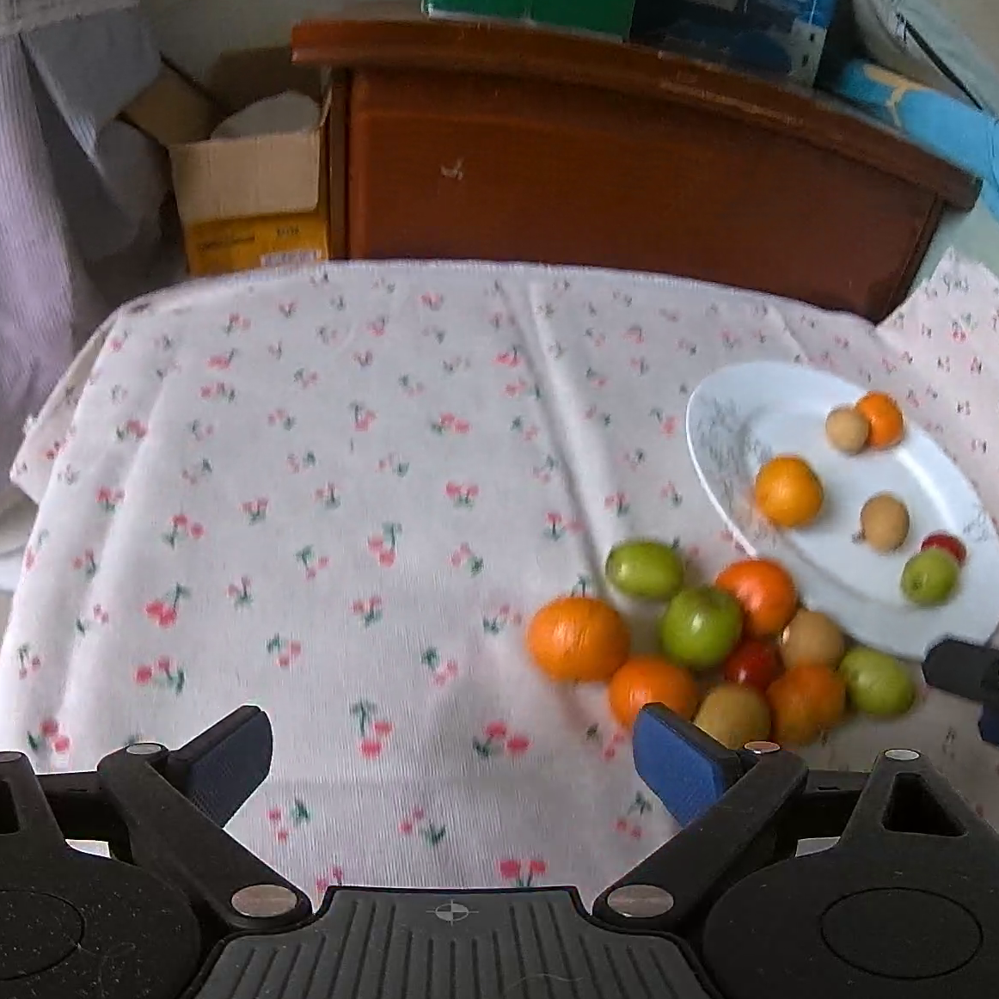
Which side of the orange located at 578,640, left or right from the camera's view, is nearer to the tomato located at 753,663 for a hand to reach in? right
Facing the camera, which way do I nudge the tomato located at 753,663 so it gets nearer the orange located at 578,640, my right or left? right
